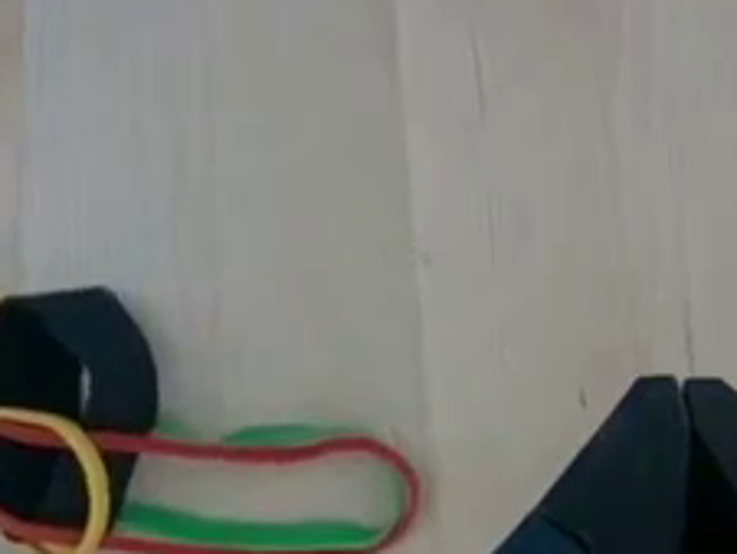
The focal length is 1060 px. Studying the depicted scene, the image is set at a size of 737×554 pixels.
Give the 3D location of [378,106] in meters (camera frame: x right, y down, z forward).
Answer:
(0.003, -0.040, 0.251)

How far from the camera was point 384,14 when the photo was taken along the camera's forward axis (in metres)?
0.254

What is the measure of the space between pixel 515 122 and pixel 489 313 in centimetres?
4.4

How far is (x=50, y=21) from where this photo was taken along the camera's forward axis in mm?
276

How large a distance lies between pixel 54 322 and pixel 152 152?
4.9 centimetres

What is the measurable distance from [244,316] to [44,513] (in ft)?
0.188

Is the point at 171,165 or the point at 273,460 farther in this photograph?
the point at 171,165

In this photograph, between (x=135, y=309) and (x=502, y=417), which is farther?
(x=135, y=309)

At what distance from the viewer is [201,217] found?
0.840ft

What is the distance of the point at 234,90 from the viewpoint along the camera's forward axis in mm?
260

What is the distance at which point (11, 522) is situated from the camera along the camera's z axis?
0.230 m

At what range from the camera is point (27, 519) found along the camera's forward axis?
0.230 metres

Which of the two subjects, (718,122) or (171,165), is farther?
(171,165)

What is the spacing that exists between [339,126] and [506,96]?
0.040 m

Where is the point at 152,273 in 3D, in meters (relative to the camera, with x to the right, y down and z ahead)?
(-0.049, -0.001, 0.257)

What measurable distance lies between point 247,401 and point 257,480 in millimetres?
17

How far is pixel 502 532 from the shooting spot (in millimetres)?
226

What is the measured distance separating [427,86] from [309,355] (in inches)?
2.66

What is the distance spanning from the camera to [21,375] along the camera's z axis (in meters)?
0.237

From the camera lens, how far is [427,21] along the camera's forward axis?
251 millimetres

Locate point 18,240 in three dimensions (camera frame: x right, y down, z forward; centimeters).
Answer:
(-8.1, -0.9, 26.6)
